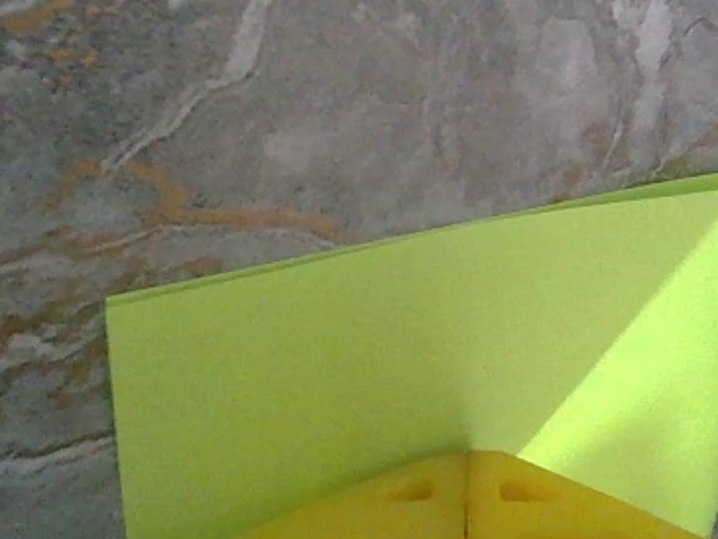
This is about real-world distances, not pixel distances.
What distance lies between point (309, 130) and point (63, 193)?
2.0 centimetres

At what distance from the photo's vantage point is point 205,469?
7.5 centimetres

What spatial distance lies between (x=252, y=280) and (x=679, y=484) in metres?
0.09

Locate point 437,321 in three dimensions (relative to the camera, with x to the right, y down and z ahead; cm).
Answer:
(0.8, 0.5, 8.2)

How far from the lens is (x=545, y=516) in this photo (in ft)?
0.24

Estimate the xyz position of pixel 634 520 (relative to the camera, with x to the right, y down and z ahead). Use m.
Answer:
(0.026, 0.024, 0.072)

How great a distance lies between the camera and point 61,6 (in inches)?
2.12

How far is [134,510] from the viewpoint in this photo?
0.239ft

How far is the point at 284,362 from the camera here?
2.92 inches

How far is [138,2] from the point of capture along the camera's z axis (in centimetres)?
5.6

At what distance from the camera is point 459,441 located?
0.297 ft

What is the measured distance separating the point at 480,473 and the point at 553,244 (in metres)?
0.03

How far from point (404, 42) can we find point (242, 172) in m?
0.02

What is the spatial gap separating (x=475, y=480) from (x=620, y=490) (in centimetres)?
4.1

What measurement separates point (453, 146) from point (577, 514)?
0.04 metres

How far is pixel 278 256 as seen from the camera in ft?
0.23

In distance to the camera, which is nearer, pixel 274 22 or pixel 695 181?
pixel 274 22

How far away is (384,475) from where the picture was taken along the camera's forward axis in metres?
0.09

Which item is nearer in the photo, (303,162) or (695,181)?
(303,162)

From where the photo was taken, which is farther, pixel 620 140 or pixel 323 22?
pixel 620 140

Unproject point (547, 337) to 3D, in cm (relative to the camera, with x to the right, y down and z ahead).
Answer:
(2.3, 0.8, 9.1)
